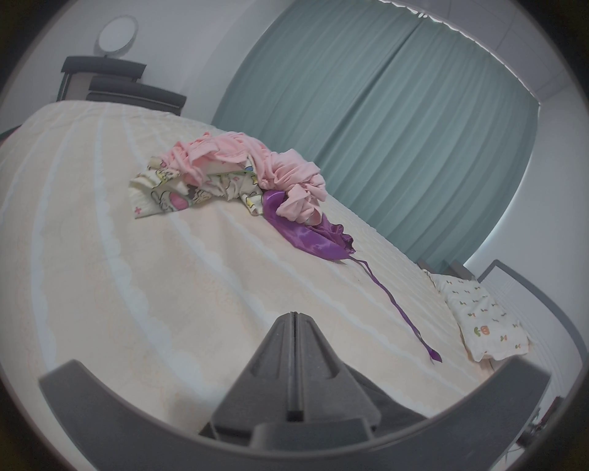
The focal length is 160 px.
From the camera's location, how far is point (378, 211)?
122.2 cm

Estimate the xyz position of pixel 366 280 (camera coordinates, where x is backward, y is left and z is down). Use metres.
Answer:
(-0.298, -0.146, 0.091)

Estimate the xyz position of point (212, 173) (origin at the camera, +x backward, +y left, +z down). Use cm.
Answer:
(-20.2, 11.6, -8.8)

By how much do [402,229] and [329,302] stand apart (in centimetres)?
131.8

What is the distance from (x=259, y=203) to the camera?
0.921 feet

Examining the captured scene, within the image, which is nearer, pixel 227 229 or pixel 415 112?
pixel 227 229

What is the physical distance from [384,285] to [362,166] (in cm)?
115.0

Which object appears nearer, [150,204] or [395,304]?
[150,204]

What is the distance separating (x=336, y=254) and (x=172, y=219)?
25.6 centimetres

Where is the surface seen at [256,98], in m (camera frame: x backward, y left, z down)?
(-1.349, 0.404, -1.469)

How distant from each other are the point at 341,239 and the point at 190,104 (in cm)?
234.6

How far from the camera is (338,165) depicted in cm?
125.9

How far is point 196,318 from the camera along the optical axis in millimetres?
96

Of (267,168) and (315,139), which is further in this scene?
(315,139)

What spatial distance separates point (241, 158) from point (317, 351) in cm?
24.8

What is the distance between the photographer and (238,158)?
0.711 ft

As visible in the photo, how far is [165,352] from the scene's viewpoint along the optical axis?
0.067m

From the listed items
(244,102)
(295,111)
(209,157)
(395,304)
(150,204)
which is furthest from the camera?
(244,102)

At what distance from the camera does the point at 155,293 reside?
0.091m

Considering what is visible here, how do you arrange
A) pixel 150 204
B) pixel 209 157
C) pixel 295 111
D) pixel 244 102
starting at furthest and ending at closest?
1. pixel 244 102
2. pixel 295 111
3. pixel 209 157
4. pixel 150 204

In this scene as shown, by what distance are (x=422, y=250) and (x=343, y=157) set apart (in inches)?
41.53

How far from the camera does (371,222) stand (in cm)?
127.0

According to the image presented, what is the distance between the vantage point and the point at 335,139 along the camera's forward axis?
1.218 m
